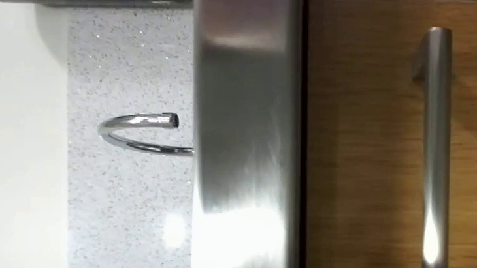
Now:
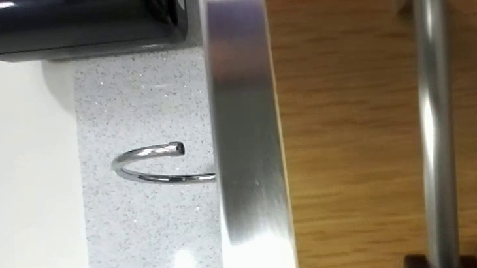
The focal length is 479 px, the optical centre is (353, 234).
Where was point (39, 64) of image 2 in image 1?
[33, 7]
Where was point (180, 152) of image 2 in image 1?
[173, 125]
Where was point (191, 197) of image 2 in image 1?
[183, 171]
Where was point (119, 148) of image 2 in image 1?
[111, 109]
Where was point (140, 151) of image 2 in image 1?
[131, 118]
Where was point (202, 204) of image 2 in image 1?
[194, 179]
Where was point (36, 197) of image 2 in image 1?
[17, 152]
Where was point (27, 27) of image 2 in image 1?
out of view
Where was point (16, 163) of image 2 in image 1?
out of view
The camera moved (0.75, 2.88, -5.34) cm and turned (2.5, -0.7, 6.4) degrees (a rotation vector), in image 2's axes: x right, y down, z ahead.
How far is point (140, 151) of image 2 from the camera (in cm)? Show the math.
Match in image 1: (131, 118)
Lens distortion: small
Corrected for the turn = (131, 118) rotated by (-2.5, 0.7, -6.4) degrees = (130, 165)
Parallax in y = 165 − 151 = 14 px
Pixels from centre = 165 − 234 = -69 px
Depth = (focal length × move down − pixels from centre × move ahead) / parallax = (479 × 2.88 − (-69) × (-5.34)) / 14 = (1379.52 − 368.46) / 14 = 1011.06 / 14 = 72.2 cm
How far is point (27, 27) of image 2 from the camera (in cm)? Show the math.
Match in image 1: out of view, so can't triangulate
Depth ≈ 81.2 cm
